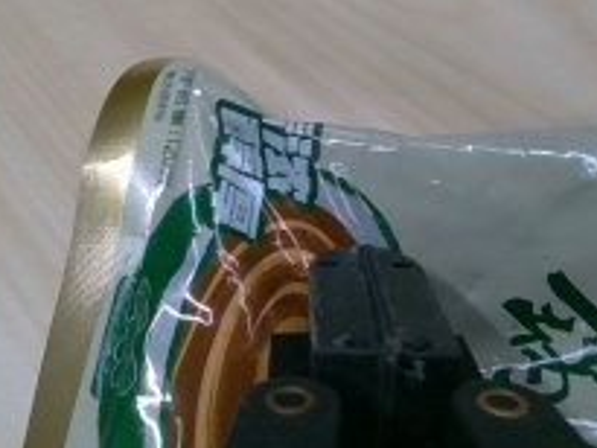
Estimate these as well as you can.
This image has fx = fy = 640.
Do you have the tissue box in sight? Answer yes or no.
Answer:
no
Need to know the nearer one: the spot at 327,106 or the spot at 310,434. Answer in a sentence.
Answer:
The spot at 310,434 is nearer the lens.
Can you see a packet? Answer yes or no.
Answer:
yes
